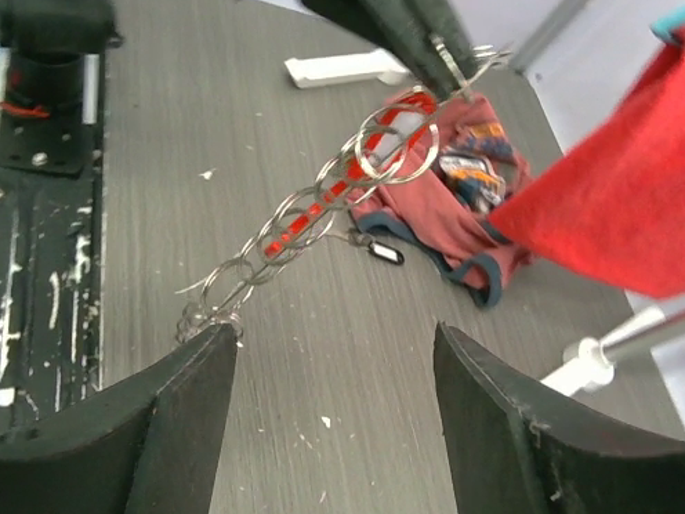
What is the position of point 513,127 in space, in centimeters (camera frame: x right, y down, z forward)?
(27.6, -20.9, 88.1)

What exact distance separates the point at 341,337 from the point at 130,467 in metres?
0.467

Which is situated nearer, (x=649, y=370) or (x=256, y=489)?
(x=256, y=489)

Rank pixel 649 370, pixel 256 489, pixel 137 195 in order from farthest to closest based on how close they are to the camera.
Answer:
pixel 649 370, pixel 137 195, pixel 256 489

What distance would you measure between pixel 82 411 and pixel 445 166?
0.620 metres

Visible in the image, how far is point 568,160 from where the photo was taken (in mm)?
469

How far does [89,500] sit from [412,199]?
1.901ft

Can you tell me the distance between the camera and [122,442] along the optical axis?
74 mm

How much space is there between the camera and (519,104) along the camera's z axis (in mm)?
930

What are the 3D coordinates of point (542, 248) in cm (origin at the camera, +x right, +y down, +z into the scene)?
(20.3, -0.9, 55.3)

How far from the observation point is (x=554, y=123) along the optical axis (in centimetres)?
95.6

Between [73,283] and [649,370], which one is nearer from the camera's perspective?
[73,283]

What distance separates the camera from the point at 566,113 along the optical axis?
36.79 inches

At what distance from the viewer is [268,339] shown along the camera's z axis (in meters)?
0.505

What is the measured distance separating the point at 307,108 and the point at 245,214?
197 mm

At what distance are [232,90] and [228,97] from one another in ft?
0.050

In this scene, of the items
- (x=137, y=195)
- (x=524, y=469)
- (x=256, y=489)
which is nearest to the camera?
(x=524, y=469)

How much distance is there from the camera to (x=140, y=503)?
0.263 feet

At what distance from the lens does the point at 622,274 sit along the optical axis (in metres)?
0.565

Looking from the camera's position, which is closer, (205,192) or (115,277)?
(115,277)

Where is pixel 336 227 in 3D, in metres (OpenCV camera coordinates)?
(-0.007, -0.033, 0.609)

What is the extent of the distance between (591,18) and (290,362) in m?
0.783

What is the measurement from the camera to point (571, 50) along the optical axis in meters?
0.936
